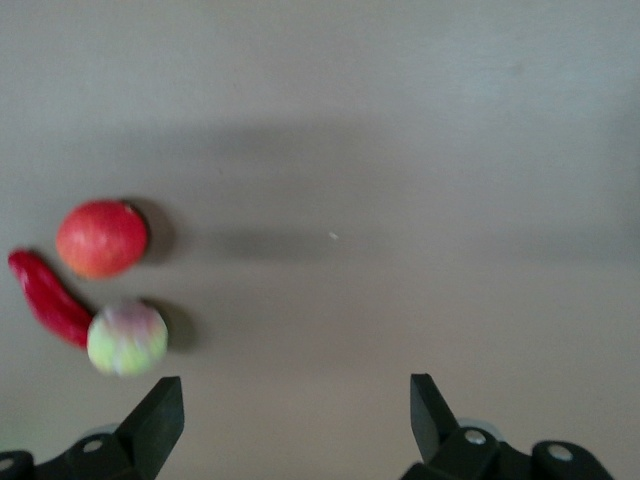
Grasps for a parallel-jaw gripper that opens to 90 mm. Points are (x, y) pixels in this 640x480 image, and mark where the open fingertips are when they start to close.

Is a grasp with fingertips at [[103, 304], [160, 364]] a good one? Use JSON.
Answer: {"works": true}

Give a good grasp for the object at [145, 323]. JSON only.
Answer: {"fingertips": [[100, 305], [162, 364]]}

